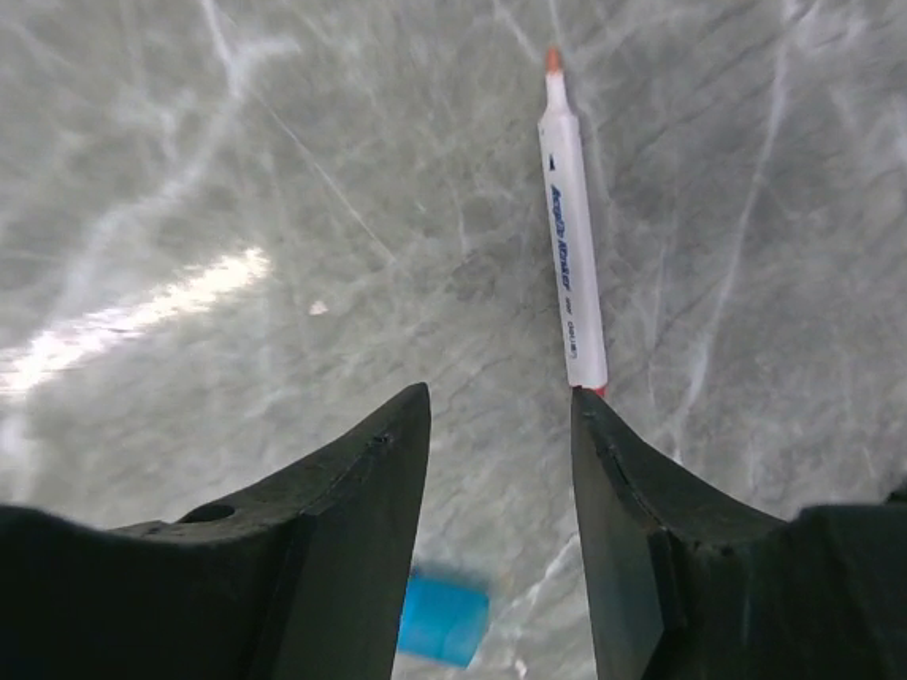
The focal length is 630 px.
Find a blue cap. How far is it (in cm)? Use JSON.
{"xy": [446, 614], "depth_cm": 21.0}
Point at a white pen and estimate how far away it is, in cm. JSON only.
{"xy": [558, 126], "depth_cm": 18.7}
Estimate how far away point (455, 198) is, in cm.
19.6
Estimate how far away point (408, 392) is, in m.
0.140
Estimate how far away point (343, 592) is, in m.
0.079
